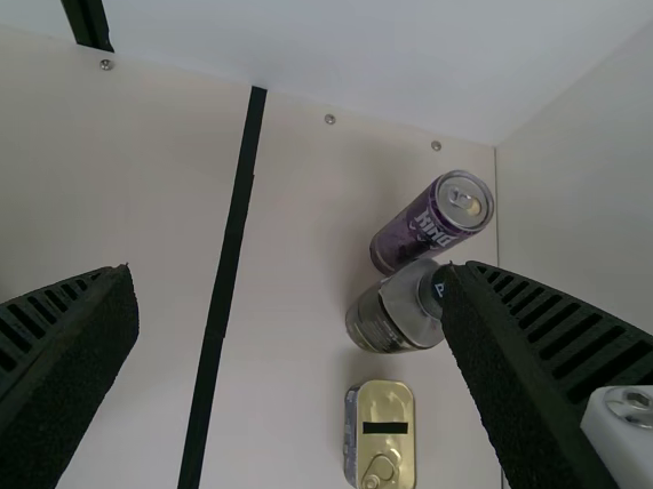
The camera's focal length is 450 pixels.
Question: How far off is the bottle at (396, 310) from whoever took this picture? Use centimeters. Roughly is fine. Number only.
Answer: 35

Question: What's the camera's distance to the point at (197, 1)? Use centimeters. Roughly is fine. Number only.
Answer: 43

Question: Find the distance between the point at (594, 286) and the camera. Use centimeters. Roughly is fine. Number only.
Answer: 40

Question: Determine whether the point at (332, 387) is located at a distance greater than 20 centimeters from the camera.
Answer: Yes.

